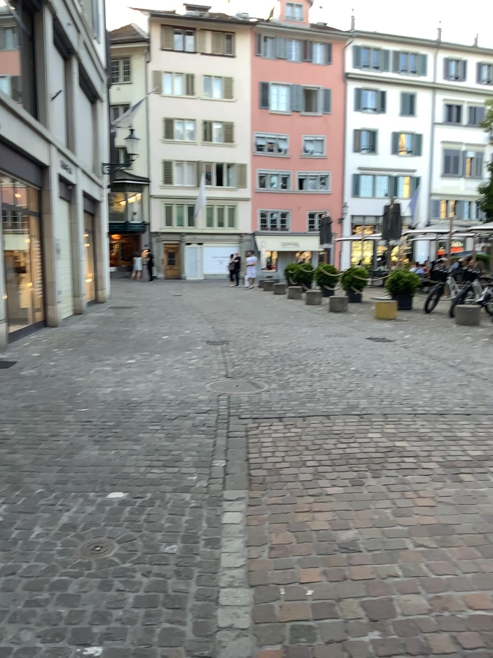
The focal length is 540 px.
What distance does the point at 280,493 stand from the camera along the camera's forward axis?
10.3ft

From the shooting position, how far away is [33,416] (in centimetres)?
458

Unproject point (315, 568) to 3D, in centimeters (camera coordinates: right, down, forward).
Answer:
(30, 107, 236)

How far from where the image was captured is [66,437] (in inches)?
161

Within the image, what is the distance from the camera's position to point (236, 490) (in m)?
3.20

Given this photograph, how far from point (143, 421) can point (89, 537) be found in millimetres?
1949

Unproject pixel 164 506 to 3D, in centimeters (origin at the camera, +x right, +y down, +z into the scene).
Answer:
(-44, 101, 298)

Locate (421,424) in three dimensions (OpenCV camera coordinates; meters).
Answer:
(1.40, 0.81, 4.34)

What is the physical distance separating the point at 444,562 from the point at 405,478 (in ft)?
3.04

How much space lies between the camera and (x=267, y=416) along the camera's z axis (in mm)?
4742

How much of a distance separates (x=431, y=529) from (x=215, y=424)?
7.36 feet

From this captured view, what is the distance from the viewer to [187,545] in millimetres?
2582

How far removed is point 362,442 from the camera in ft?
13.0

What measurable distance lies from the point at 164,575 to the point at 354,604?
0.80m

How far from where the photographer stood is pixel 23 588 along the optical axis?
7.26 feet

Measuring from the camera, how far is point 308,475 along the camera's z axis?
339cm

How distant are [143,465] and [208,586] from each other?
1.43 meters
